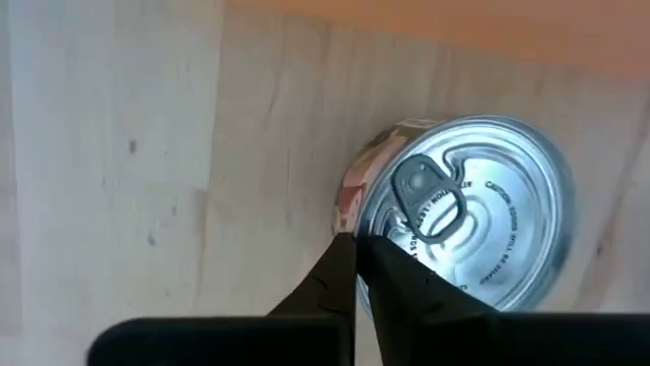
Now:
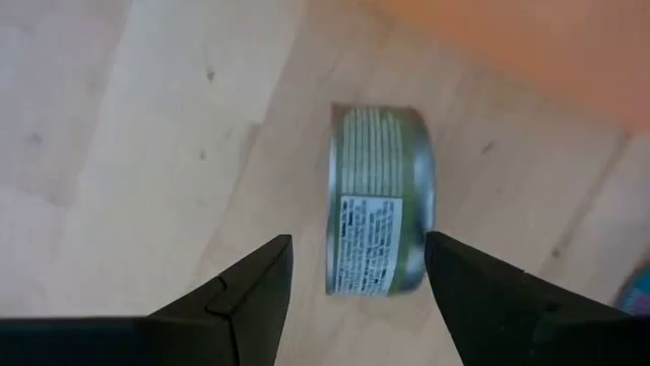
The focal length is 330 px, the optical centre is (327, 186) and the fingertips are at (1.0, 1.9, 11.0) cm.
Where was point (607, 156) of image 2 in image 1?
[637, 119]
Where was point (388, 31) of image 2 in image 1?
[327, 36]
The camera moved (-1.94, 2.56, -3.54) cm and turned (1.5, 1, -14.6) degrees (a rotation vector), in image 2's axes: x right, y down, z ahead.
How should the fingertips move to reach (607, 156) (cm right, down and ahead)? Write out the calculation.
In image 1: (637, 119)
Lens distortion: small
With the camera's turn undone = (637, 119) rotated by (-1.5, -1, 14.6) degrees = (631, 207)
Disparity in y = 207 - 156 = 51 px
Pixels from centre = 207 - 186 = 21 px
Depth = (focal length × move down - pixels from centre × move ahead) / disparity = (330 × 2.56 - 21 × (-3.54)) / 51 = (844.8 - (-74.34)) / 51 = 919.14 / 51 = 18.0 cm
Right of the camera ≈ 15.5 cm
Down from the camera ≈ -1.7 cm
Offset = (right, down, depth) - fingertips = (15.5, -1.7, 18.0) - (1.0, 1.9, 11.0) = (14.5, -3.6, 7.0) cm
Would closing now pinch that exact spot? no
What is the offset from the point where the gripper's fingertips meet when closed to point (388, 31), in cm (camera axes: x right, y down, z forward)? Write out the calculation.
In image 1: (327, 36)
Lens distortion: small
With the camera's turn undone = (327, 36) rotated by (-1.5, -1, 14.6) degrees = (358, 50)
Disparity in x = 358 - 388 = -30 px
Pixels from centre = 358 - 327 = 31 px
Depth = (focal length × move right - pixels from centre × move ahead) / disparity = (330 × (-1.94) - 31 × (-3.54)) / (-30) = (-640.2 - (-109.74)) / (-30) = -530.46 / (-30) = 17.7 cm
Right of the camera = (x - centre x) × depth / focal length = (388 - 327) × 17.7 / 330 = 3.3 cm
Down from the camera = (y - centre y) × depth / focal length = (31 - 186) × 17.7 / 330 = -8.3 cm
Offset = (right, down, depth) - fingertips = (3.3, -8.3, 17.7) - (1.0, 1.9, 11.0) = (2.3, -10.2, 6.7) cm
Would closing now pinch that exact spot? no
